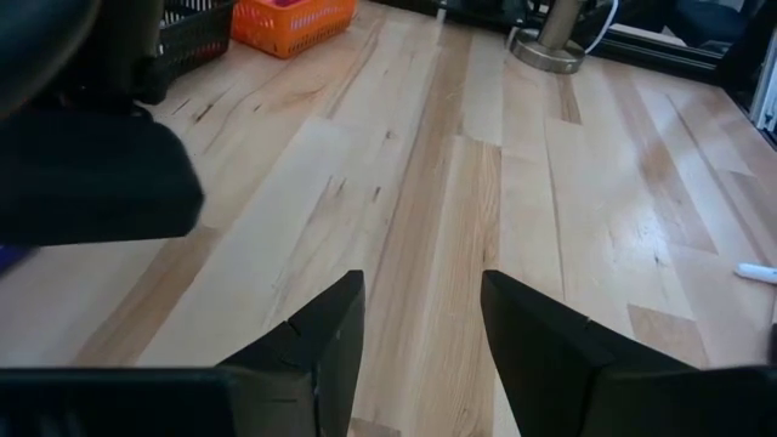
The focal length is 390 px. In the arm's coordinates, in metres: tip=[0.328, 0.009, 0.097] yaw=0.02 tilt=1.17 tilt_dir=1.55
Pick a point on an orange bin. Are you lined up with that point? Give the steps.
Orange bin: at (279, 29)
Going straight down, the gripper lands at: (387, 430)
Error right in the picture ≈ -0.117 m
Error up in the picture ≈ 0.343 m
Picture right, in the arm's axes = (cos(yaw), sin(yaw)) = (cos(0.02), sin(0.02)) = (1.000, 0.020)
Picture up, in the arm's axes = (-sin(yaw), cos(yaw)) = (-0.020, 1.000)
Move = error right · picture right + error up · picture up = -0.117 · (1.000, 0.020) + 0.343 · (-0.020, 1.000) = (-0.124, 0.341) m
Goal = tip + move = (0.328, 0.009) + (-0.124, 0.341) = (0.204, 0.350) m
Length of the move = √((-0.124)² + 0.341²) = 0.363 m
Lined up (within 0.02 m)? 0.363 ≥ 0.02, so no
